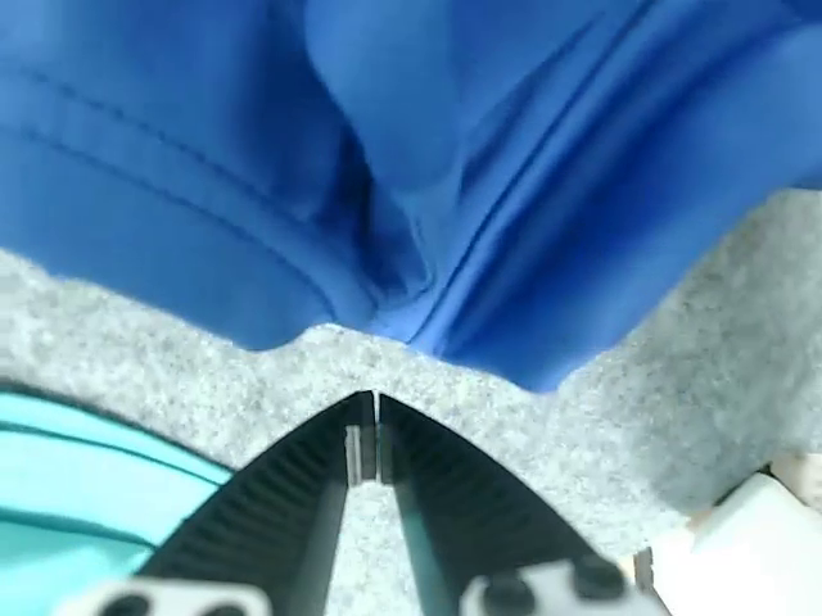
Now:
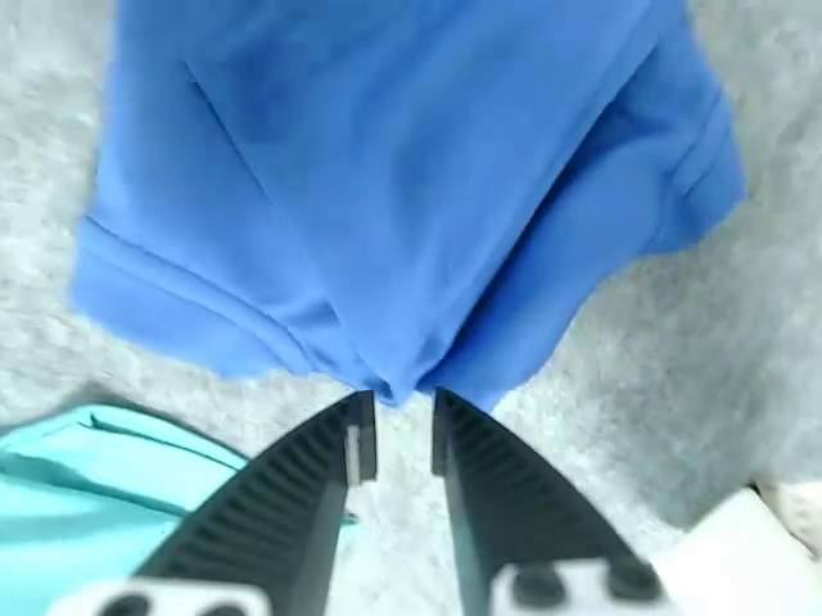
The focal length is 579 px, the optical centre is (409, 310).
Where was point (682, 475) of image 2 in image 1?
[718, 449]
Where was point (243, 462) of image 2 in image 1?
[192, 460]
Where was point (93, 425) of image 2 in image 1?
out of view
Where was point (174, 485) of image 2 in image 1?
[89, 497]
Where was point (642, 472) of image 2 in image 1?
[677, 446]
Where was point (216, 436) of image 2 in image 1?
[153, 427]
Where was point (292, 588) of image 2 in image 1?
on the gripper
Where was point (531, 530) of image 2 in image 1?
on the gripper
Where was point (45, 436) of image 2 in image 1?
out of view
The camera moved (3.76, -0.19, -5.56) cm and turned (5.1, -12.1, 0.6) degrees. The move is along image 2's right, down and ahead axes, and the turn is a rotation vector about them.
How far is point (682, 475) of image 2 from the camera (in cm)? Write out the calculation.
Same point in image 1: (718, 449)
Lens distortion: small
Without the rotation = (718, 449) rotated by (-5.1, 12.1, -0.6) degrees = (913, 527)
Shift in x = 913 - 682 = 231 px
Pixels from centre = 913 - 409 = 504 px
Depth = (focal length × move right - pixels from centre × move ahead) / shift = (579 × 3.76 - 504 × (-5.56)) / 231 = (2177.04 - (-2802.24)) / 231 = 4979.28 / 231 = 21.6 cm
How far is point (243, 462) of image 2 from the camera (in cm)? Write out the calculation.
Same point in image 1: (192, 460)
Lens distortion: small
Without the rotation = (192, 460) rotated by (-5.1, 12.1, -0.6) degrees = (321, 508)
Shift in x = 321 - 243 = 78 px
Pixels from centre = 321 - 409 = -88 px
Depth = (focal length × move right - pixels from centre × move ahead) / shift = (579 × 3.76 - (-88) × (-5.56)) / 78 = (2177.04 - 489.28) / 78 = 1687.76 / 78 = 21.6 cm
